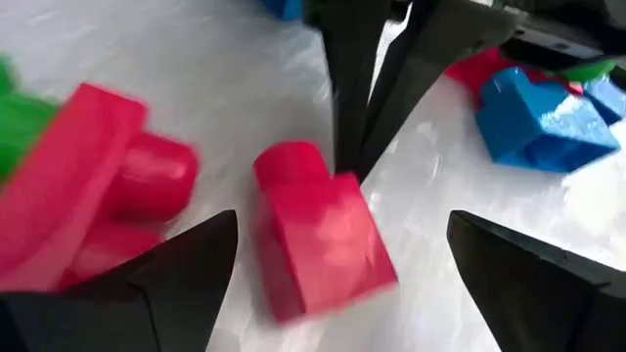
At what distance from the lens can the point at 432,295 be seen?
0.419 feet

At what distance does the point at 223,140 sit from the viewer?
134 millimetres

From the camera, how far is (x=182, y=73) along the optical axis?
146 mm

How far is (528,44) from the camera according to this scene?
0.482 feet

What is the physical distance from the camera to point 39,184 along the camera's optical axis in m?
0.075

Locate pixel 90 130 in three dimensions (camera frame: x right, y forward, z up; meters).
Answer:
(-0.060, 0.086, 0.013)

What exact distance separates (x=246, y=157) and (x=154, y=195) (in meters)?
0.048

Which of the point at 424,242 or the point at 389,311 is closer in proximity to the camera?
the point at 389,311

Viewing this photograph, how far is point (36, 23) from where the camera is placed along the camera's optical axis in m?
0.135

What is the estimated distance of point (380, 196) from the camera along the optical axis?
0.146 m

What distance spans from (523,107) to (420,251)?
0.349 ft

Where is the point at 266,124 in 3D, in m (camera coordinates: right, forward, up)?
(-0.021, 0.146, 0.024)

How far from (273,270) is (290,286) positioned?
0.013 m

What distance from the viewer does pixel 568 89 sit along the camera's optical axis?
0.198 meters

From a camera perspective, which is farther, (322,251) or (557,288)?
(322,251)

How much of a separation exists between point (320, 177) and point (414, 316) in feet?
0.219

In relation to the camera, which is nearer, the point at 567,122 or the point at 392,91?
the point at 392,91
